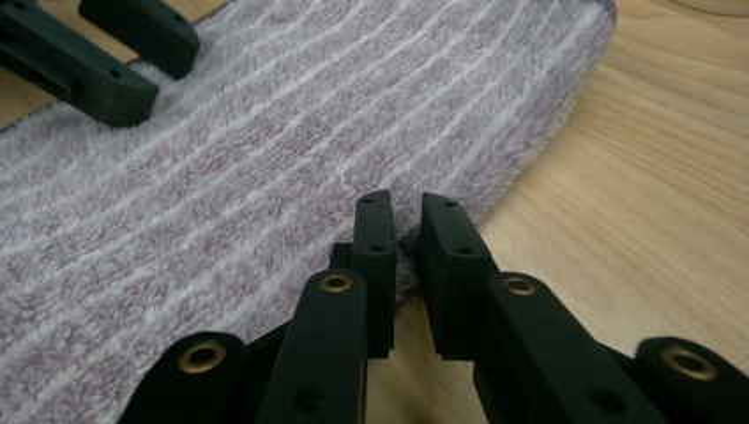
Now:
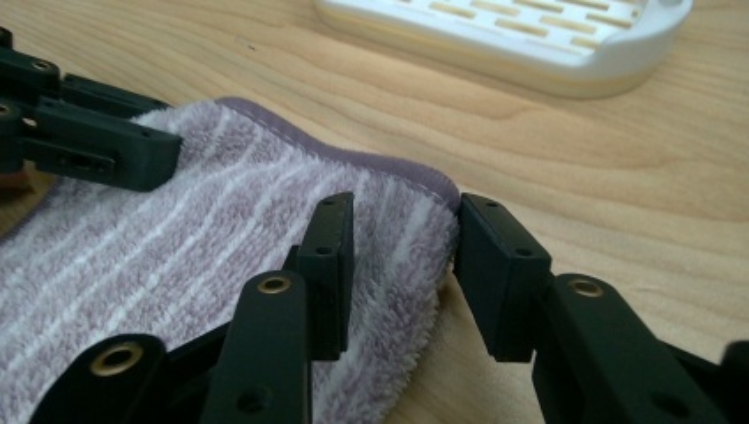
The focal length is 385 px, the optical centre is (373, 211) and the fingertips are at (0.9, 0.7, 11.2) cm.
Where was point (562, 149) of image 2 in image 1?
[692, 48]
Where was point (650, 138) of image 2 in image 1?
out of view
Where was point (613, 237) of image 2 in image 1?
[730, 118]
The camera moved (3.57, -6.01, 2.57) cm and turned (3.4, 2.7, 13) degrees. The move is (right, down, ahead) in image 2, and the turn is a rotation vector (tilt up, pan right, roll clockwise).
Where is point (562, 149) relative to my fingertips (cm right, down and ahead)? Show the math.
Same point in image 1: (692, 48)
Lens distortion: small
Without the rotation = (692, 48) rotated by (-3.4, -2.7, -13) degrees = (616, 18)
Shift in y = 18 − 149 = -131 px
Pixels from centre = 18 − 211 = -193 px
Depth = (focal length × move down − pixels from centre × move ahead) / shift = (385 × (-6.01) − (-193) × 2.57) / (-131) = (-2313.85 − (-496.01)) / (-131) = -1817.84 / (-131) = 13.9 cm
Right of the camera = (x − centre x) × depth / focal length = (562 − 373) × 13.9 / 385 = 6.8 cm
Down from the camera = (y − centre y) × depth / focal length = (149 − 211) × 13.9 / 385 = -2.2 cm
Offset = (right, down, depth) − fingertips = (6.8, -2.2, 13.9) − (0.9, 0.7, 11.2) = (5.9, -2.9, 2.7) cm
Between the fingers? no
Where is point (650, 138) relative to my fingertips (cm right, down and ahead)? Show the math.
Same point in image 1: out of view, so can't triangulate
Depth by eye ≈ 13.7 cm
Right of the camera = (x − centre x) × depth / focal length = (650 − 373) × 13.7 / 385 = 9.9 cm
Down from the camera = (y − centre y) × depth / focal length = (138 − 211) × 13.7 / 385 = -2.6 cm
Offset = (right, down, depth) − fingertips = (9.9, -2.6, 13.7) − (0.9, 0.7, 11.2) = (9.0, -3.3, 2.5) cm
Between the fingers? no
